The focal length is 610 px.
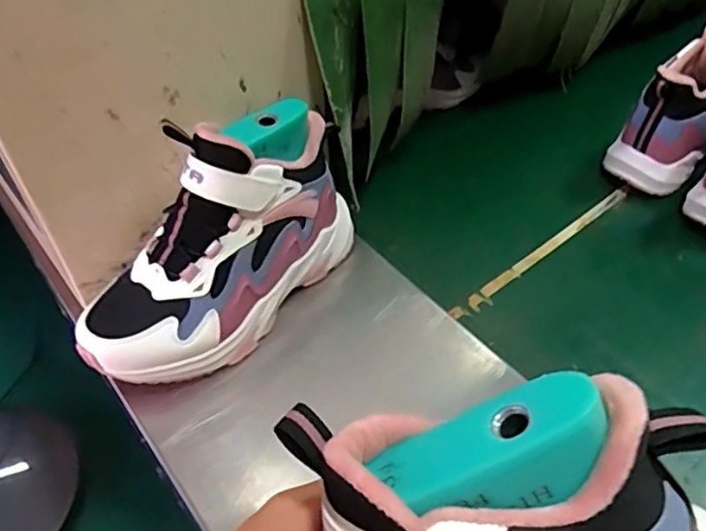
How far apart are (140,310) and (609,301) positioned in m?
0.390

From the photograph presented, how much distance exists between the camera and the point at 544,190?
0.641 m

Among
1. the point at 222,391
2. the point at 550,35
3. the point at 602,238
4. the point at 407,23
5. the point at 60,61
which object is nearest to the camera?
the point at 60,61

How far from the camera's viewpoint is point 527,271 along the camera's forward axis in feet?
1.855

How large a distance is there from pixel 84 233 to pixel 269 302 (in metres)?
0.143

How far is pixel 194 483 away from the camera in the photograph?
1.355 ft

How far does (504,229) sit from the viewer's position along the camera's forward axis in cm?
60.0

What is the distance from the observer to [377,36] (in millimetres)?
513

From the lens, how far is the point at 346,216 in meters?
0.530

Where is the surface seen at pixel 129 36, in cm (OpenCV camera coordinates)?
(-14.1, -14.4, 40.3)

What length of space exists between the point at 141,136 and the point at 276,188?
3.91 inches

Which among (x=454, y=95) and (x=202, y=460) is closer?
(x=202, y=460)

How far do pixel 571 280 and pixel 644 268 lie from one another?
0.073 metres

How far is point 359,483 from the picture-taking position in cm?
19.8

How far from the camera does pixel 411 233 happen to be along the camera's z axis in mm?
594

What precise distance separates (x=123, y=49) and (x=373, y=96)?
0.228 meters

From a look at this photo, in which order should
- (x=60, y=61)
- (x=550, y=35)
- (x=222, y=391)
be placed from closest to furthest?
(x=60, y=61), (x=222, y=391), (x=550, y=35)

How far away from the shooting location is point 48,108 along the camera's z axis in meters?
0.404

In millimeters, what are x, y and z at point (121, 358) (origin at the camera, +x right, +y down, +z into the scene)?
(-154, 62, 422)

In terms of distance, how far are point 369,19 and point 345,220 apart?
0.164 m

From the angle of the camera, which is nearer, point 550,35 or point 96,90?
point 96,90

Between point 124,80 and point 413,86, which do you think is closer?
point 124,80

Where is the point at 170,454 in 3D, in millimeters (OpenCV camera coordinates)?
(-123, 128, 425)
